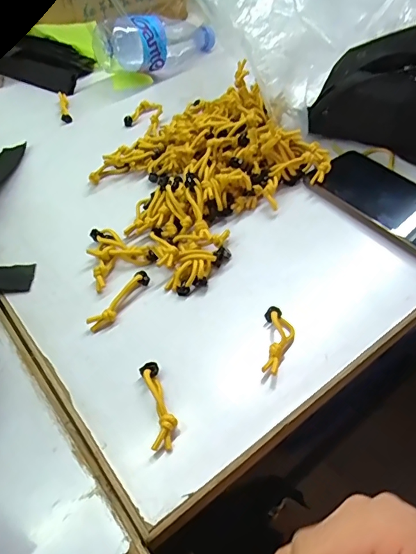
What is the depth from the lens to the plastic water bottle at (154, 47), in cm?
63.3
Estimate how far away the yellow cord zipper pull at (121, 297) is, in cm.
35.8
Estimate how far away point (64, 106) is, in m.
0.582
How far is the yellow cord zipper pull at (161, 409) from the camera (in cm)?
29.5
